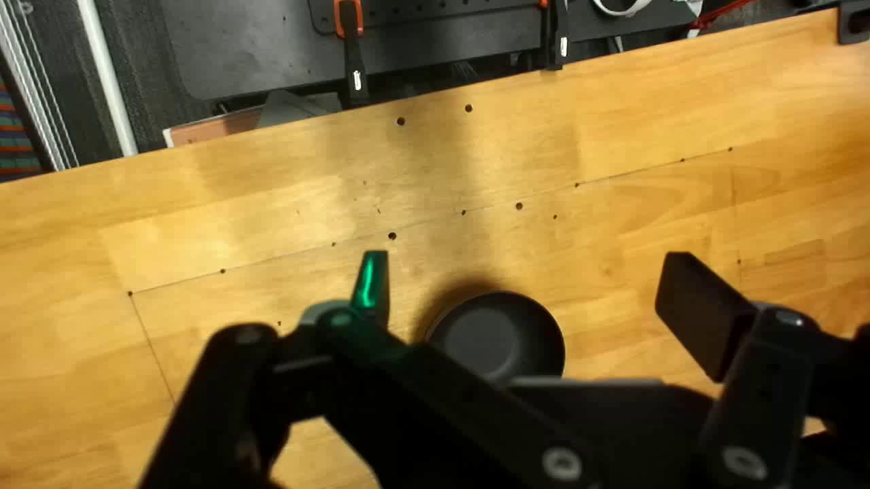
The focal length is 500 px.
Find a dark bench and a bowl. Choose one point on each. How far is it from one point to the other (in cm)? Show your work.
Dark bench: at (245, 48), depth ≈ 62.1 cm
Bowl: at (486, 336), depth ≈ 63.9 cm
Difference across the image ≈ 47.2 cm
Depth difference = 63.9 - 62.1 = 1.8 cm
Total distance = √(difference across the image² + depth difference²) = √(47.2² + 1.8²) = 47.2 cm
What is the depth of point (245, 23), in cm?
61.8
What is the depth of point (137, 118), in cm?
136.0
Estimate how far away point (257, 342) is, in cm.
10.2
